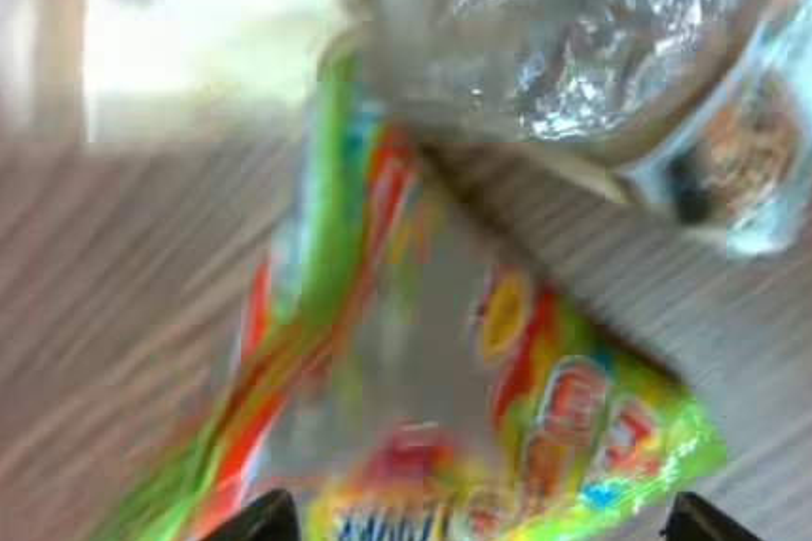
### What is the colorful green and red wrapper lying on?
It is lying on a brownish-grey surface with a streaky, wood-like look.

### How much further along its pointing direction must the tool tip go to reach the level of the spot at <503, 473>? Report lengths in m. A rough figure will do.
0.08

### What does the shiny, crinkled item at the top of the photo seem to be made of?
Clear or silvery plastic film

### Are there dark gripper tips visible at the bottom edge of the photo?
Yes, two dark tips are visible along the bottom edge.

